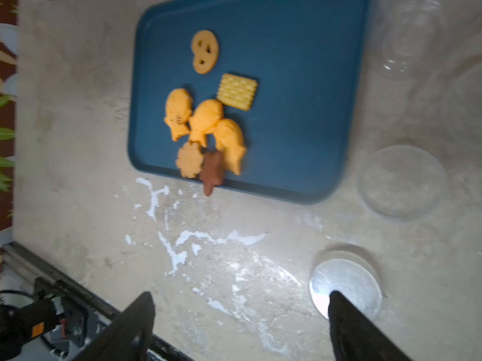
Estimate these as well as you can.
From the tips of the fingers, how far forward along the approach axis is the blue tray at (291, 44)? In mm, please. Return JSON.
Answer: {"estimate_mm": 202}
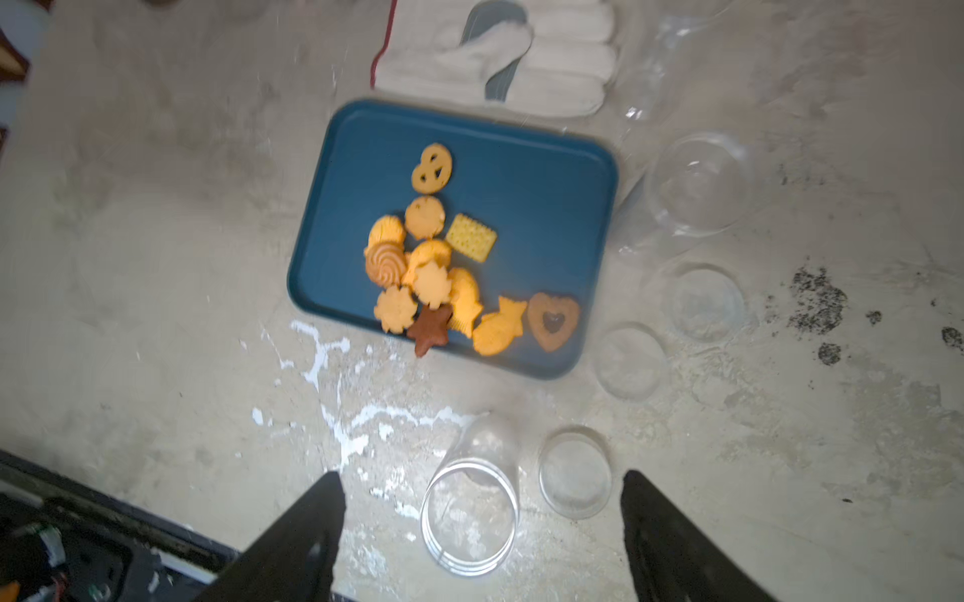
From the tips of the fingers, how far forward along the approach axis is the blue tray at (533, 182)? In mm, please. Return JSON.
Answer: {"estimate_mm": 293}
